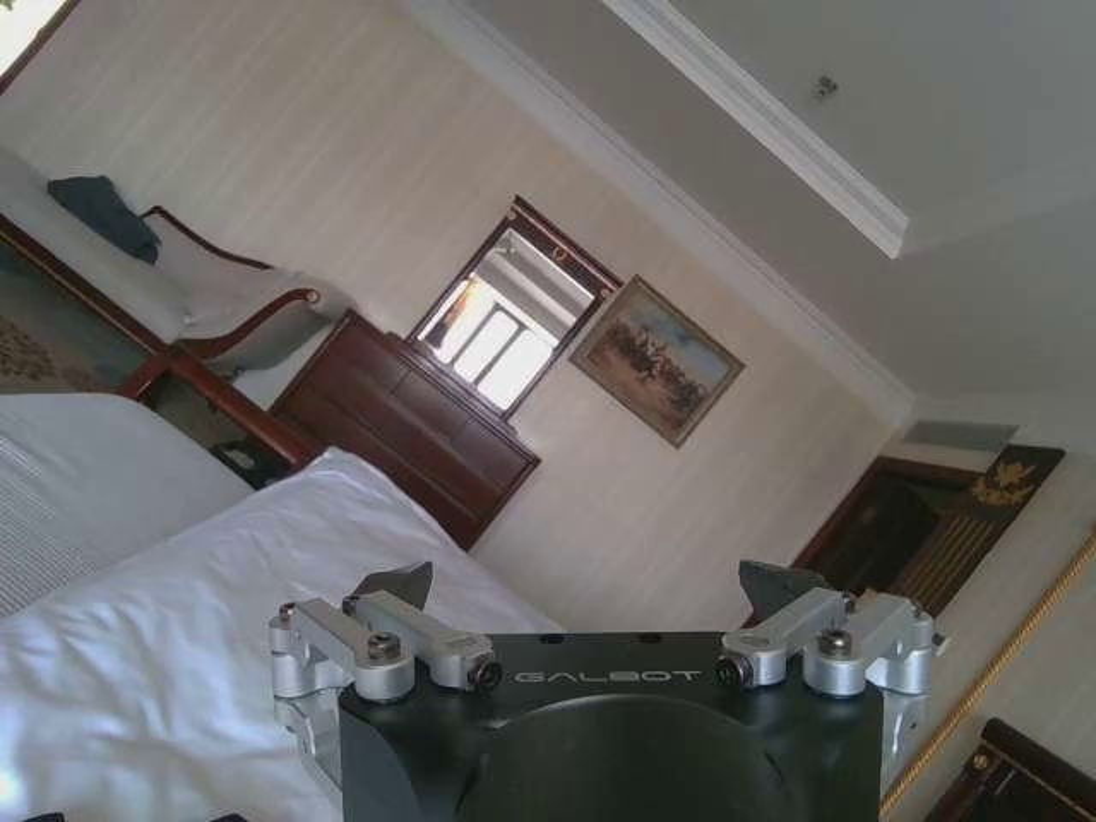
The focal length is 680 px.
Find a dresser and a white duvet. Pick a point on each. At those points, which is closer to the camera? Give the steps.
Dresser: pixel (370, 394), depth: about 317.9 cm
White duvet: pixel (139, 714), depth: about 54.5 cm
Depths: 54.5 < 317.9
Answer: white duvet
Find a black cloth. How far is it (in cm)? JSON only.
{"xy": [93, 197], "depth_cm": 311.7}
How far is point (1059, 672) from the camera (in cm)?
214.0
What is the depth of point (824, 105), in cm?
254.2
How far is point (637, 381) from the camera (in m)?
3.75
